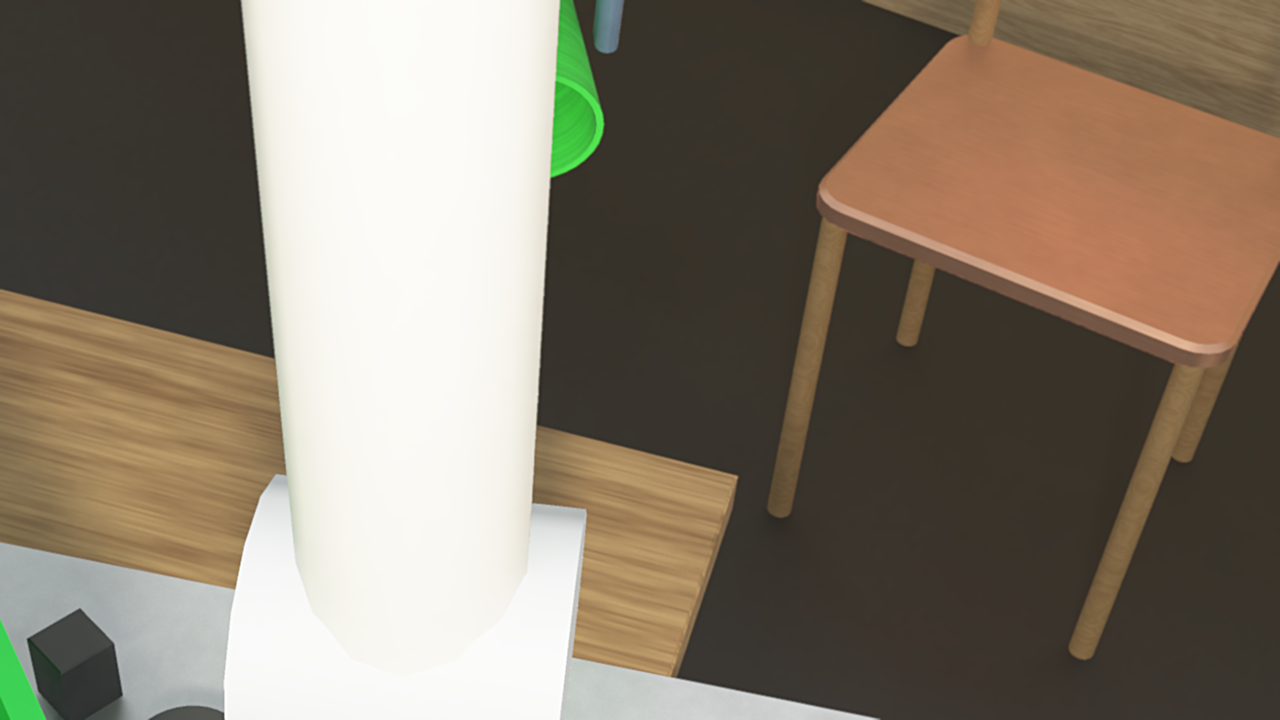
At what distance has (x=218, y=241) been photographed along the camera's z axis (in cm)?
240.4

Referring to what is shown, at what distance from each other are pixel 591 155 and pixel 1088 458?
33.95 inches

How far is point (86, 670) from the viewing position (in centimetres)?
80.8

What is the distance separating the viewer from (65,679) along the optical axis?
800mm

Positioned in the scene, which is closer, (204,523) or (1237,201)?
(204,523)

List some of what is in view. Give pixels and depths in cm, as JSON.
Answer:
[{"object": "block", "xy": [75, 666], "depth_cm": 80.1}]

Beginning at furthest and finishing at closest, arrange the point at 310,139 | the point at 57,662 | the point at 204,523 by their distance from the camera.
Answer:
the point at 204,523
the point at 57,662
the point at 310,139

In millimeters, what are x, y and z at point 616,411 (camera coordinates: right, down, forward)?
(-29, 64, 2218)

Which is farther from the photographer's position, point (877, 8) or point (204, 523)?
point (877, 8)

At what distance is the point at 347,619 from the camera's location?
2.000ft

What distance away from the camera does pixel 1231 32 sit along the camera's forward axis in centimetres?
274.3

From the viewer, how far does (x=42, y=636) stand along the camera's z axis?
81.0cm

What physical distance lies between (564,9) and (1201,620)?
1.46m

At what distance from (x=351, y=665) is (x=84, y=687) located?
245 millimetres

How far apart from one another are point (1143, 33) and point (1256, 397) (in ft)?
2.42

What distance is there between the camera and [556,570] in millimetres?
638

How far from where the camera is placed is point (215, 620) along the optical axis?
2.877 feet

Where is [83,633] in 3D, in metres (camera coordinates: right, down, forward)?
(-0.254, 0.125, 0.814)
